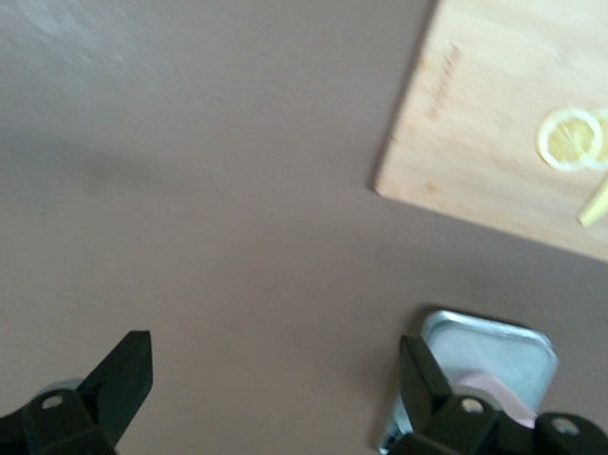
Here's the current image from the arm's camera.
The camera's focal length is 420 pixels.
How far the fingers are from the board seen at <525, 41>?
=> 383 mm.
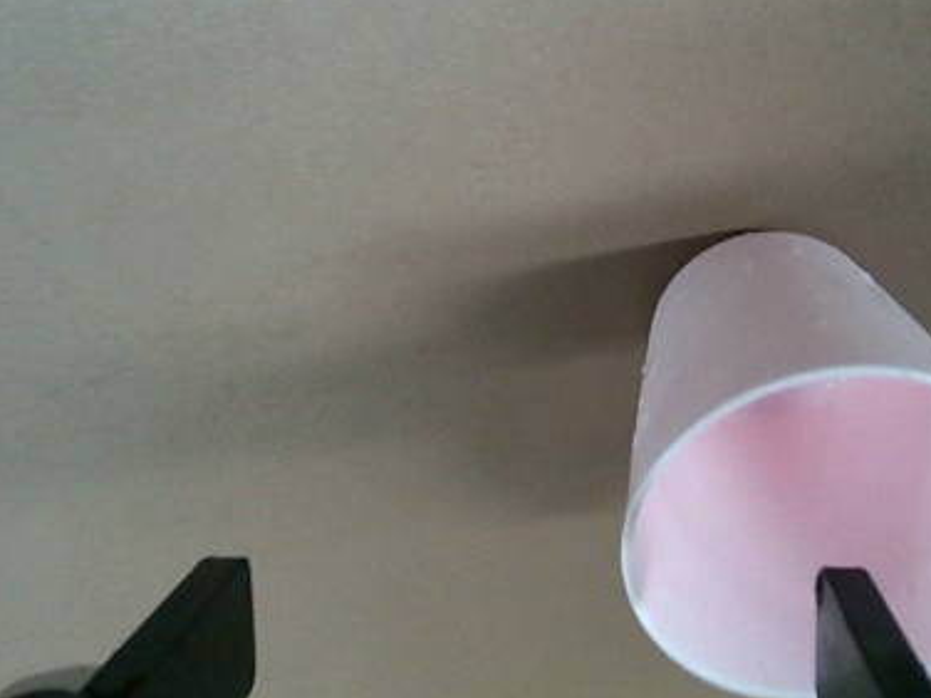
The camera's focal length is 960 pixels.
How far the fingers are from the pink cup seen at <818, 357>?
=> 66 mm.
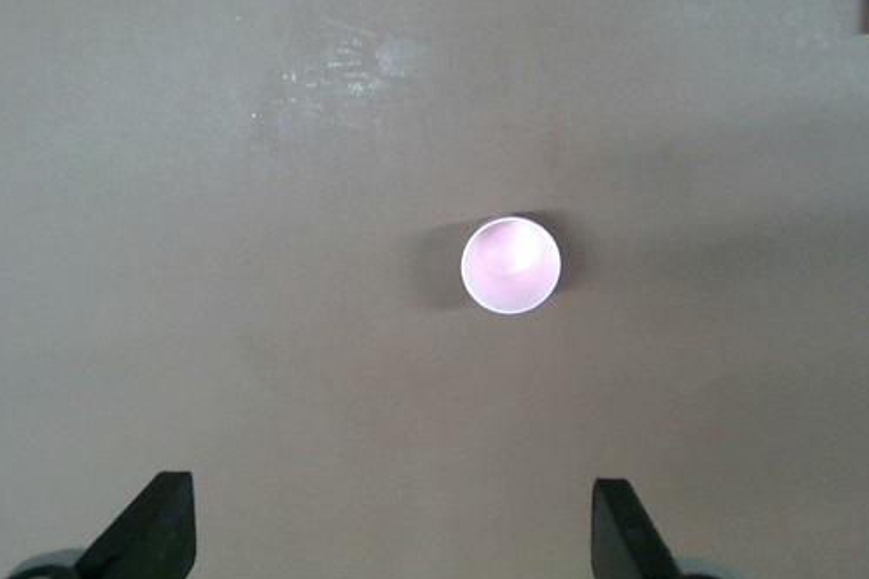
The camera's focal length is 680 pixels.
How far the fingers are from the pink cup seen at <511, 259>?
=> 444 mm.
